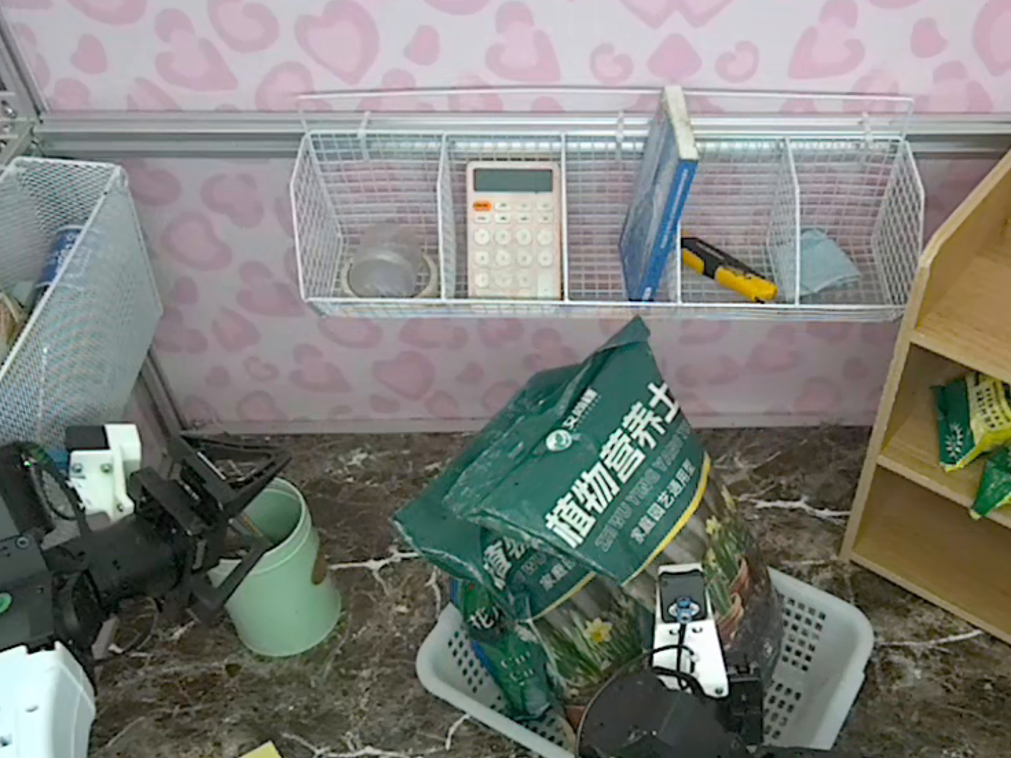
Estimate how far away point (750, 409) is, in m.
1.26
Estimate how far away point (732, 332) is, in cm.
117.9
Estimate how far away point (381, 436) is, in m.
1.23
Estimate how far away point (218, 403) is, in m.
1.26
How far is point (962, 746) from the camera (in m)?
0.96
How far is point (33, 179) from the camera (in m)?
0.92
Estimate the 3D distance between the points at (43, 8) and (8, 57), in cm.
5.3
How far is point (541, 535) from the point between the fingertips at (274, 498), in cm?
20.1
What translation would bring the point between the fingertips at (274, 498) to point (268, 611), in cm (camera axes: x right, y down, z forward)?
-8.3, 10.8, 23.6
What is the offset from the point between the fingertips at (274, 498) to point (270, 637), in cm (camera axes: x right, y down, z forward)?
-9.4, 13.8, 27.5
